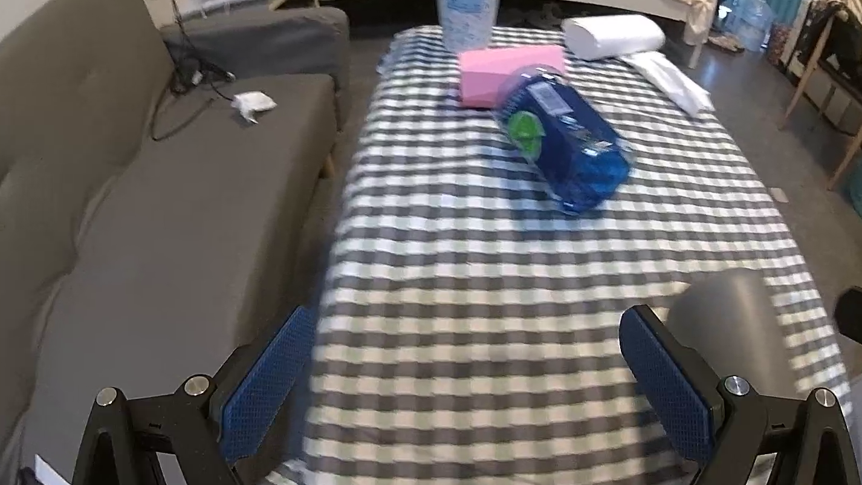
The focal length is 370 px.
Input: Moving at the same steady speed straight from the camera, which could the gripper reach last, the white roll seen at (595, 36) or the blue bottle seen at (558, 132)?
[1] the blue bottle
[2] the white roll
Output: [2] the white roll
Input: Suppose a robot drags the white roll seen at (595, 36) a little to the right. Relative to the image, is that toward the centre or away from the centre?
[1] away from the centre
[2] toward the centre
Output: [1] away from the centre
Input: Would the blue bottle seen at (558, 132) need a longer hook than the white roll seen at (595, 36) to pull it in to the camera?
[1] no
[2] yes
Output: [1] no
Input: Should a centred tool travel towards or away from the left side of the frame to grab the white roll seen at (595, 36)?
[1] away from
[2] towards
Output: [1] away from
